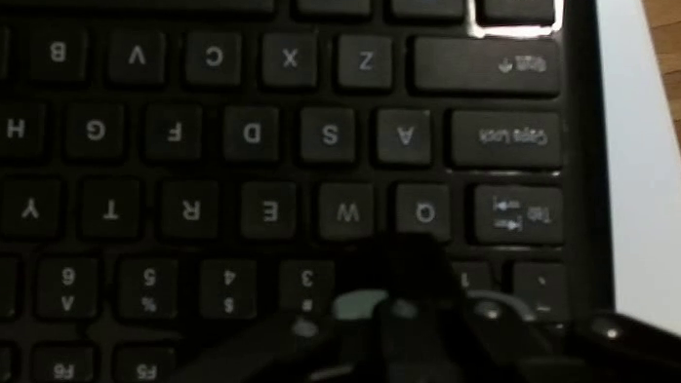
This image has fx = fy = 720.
Pixel 1,315 — depth?
The depth is 160mm.
Of pixel 613,85 and pixel 370,302, is the latter farther from the camera?
No.
Locate a keyboard with one point.
96,134
